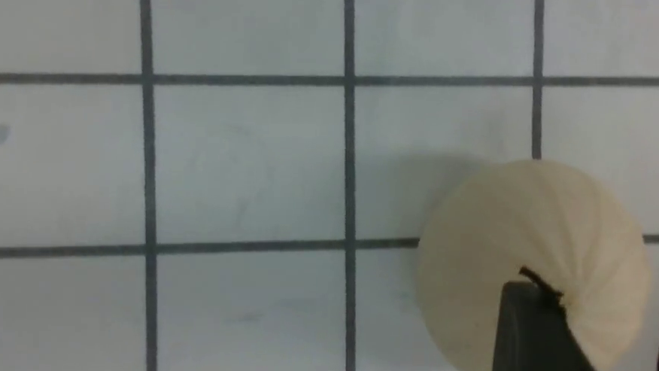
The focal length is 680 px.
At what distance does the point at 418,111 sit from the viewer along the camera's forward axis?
0.171m

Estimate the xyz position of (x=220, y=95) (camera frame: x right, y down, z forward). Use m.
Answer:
(-0.027, -0.022, 0.166)

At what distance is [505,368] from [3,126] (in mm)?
126

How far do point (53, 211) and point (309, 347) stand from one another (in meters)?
0.071

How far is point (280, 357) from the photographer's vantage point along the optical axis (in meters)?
0.173

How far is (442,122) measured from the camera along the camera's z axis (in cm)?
17.2

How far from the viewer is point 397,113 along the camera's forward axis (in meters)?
0.170

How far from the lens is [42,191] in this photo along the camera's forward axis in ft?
0.539

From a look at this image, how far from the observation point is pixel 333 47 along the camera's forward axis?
0.168 metres

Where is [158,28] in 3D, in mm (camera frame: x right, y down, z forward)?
(-41, -38, 163)

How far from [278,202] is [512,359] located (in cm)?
8.5

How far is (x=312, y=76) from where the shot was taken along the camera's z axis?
16.8 cm

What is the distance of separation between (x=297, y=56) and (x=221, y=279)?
2.30 inches

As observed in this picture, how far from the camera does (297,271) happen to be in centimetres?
17.1

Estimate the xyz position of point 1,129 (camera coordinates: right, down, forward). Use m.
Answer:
(-0.077, -0.013, 0.162)

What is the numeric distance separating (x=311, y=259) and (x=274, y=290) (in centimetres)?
1.2

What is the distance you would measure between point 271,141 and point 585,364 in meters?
0.098

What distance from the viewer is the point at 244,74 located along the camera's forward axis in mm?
166
